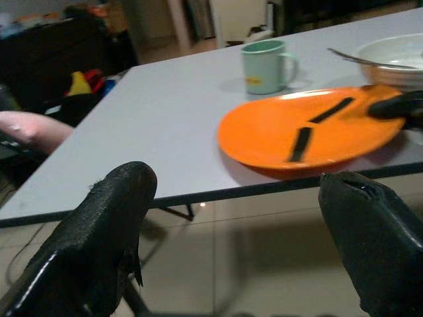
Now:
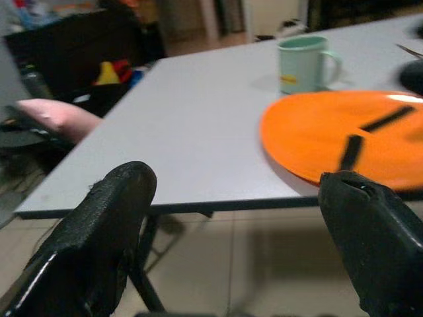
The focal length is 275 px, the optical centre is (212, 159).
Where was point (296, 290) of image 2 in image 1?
[277, 283]
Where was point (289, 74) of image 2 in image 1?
[253, 76]
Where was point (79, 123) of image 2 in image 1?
[52, 134]
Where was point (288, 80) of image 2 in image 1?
[253, 82]
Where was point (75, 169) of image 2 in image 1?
[50, 176]
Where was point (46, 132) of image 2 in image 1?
[18, 144]
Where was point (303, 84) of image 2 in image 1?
[267, 84]
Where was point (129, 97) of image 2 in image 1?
[102, 105]
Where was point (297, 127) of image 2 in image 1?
[261, 123]
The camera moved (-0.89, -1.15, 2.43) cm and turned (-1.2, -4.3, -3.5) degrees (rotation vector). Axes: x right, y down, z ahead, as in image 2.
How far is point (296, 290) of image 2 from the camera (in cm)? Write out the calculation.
In image 1: (277, 283)
Lens distortion: small
Without the rotation = (277, 283) rotated by (1.2, 4.3, 3.5) degrees = (291, 283)
Disparity in y = 283 - 290 = -7 px, too small to triangulate
Depth ≈ 84.0 cm
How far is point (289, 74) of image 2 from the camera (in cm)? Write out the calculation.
In image 1: (253, 76)
Lens distortion: small
Without the rotation = (253, 76) rotated by (1.2, 4.3, 3.5) degrees = (280, 72)
Disparity in x = 280 - 289 = -9 px, too small to triangulate
Depth ≈ 44.9 cm
